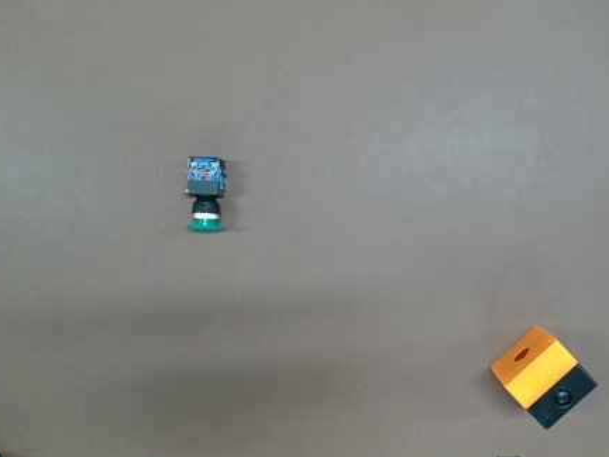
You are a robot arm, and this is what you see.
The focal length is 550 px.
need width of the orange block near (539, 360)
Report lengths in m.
0.072
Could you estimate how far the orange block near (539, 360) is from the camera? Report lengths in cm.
55.5
